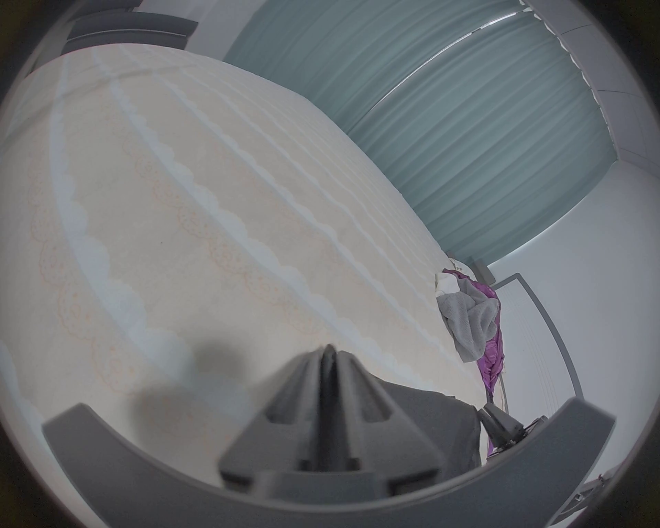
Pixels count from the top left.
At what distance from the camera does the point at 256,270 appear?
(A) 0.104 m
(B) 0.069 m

A

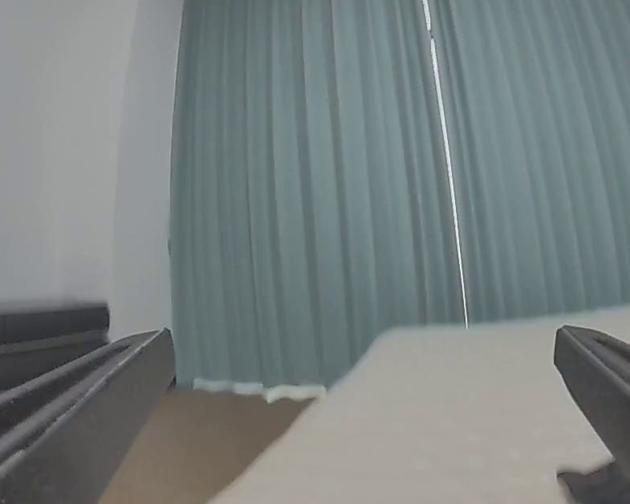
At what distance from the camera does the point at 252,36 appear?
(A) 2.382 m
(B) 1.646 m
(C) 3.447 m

A

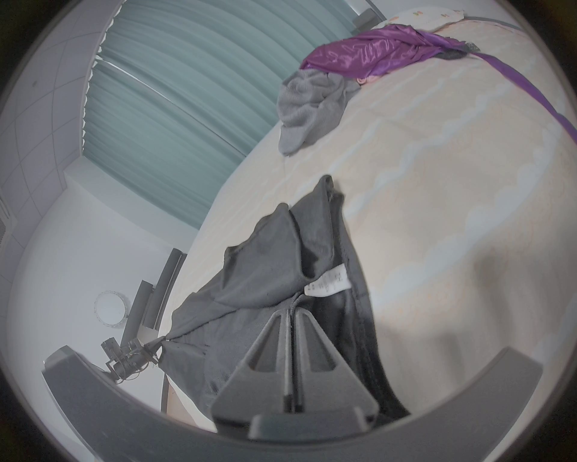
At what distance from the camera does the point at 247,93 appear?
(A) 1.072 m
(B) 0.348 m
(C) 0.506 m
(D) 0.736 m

A

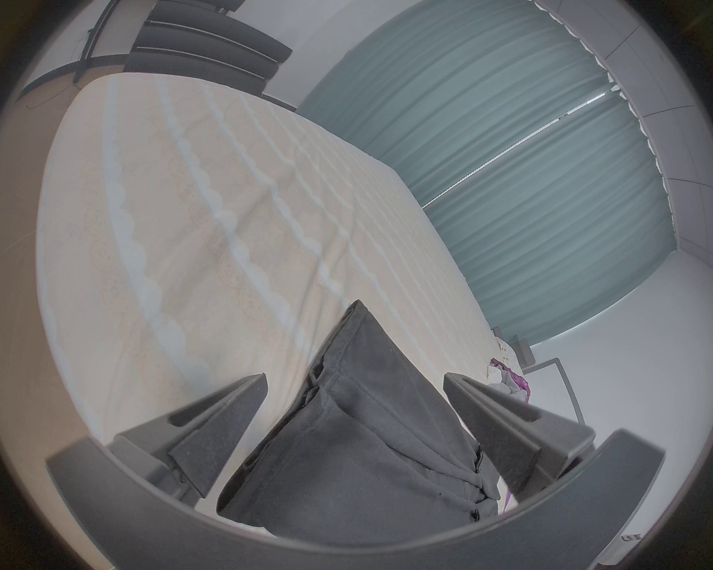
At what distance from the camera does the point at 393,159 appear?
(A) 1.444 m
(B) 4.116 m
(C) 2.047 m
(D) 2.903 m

A

